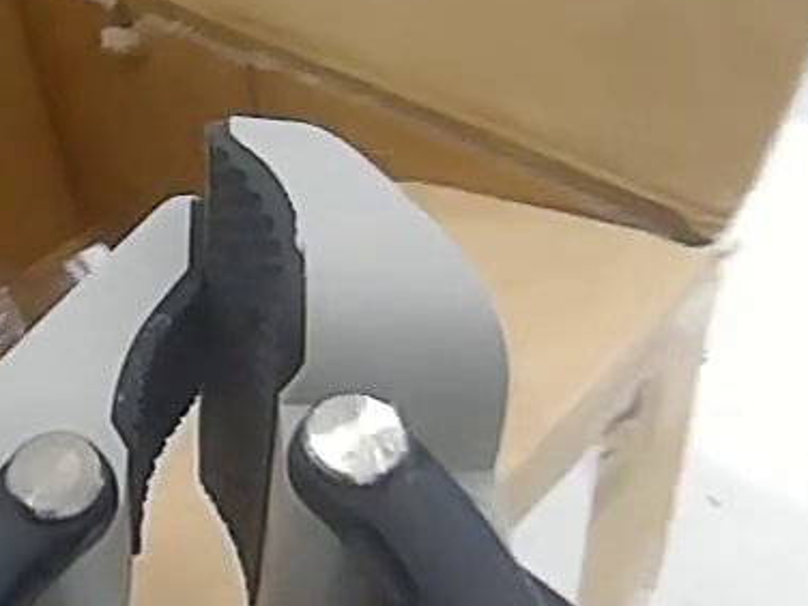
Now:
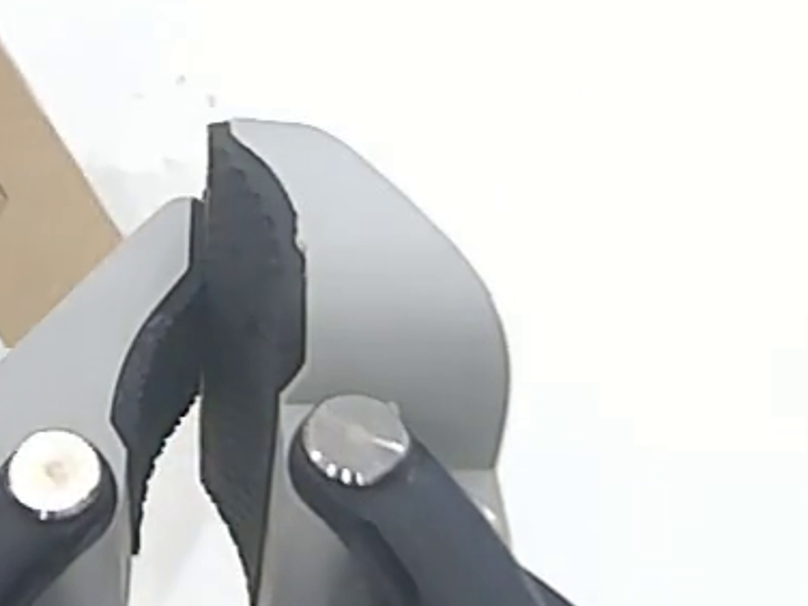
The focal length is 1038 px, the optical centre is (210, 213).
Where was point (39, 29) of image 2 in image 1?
hidden
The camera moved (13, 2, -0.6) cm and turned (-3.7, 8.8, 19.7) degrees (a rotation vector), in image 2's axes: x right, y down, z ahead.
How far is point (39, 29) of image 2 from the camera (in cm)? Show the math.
Same point in image 1: hidden, so can't triangulate
Depth by eye ≈ 48.1 cm
